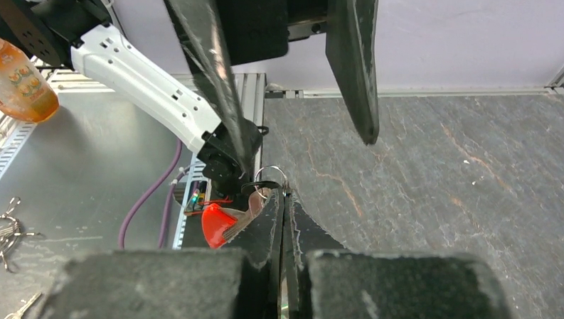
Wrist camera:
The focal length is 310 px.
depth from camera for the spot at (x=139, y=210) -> 0.507 metres
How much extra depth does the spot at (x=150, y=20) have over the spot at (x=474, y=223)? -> 0.139 metres
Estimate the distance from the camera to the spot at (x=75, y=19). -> 0.369 metres
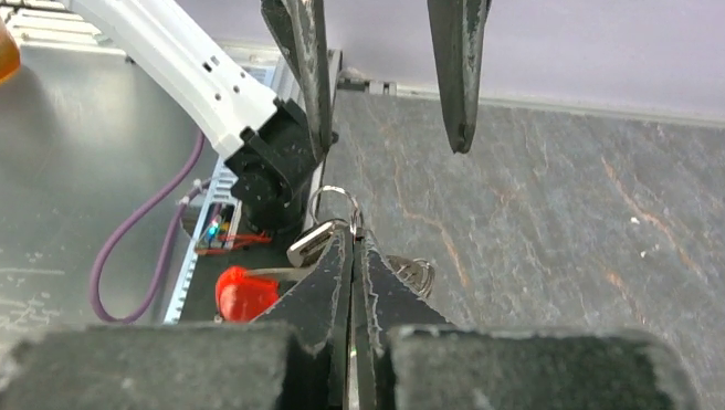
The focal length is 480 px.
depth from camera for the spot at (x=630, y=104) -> 0.742 metres
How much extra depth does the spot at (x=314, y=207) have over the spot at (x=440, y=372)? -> 0.513 metres
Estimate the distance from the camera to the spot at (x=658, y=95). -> 0.745 metres
